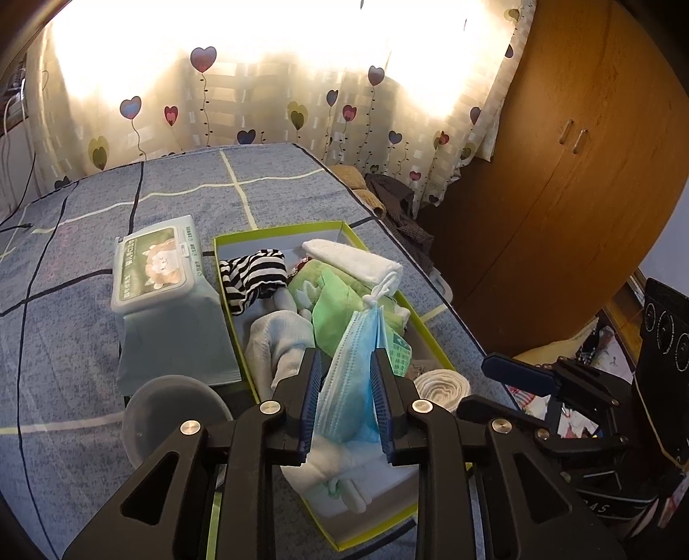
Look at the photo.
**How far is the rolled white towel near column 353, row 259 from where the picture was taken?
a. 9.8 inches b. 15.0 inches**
a

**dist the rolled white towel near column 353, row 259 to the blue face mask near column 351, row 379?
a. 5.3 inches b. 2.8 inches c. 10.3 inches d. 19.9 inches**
a

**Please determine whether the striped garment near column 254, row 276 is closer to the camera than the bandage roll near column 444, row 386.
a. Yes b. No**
b

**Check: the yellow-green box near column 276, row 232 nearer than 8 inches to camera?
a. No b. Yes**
a

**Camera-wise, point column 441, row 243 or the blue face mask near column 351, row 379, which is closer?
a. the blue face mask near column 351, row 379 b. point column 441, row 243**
a

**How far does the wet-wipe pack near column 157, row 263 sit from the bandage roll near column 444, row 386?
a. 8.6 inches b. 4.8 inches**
a

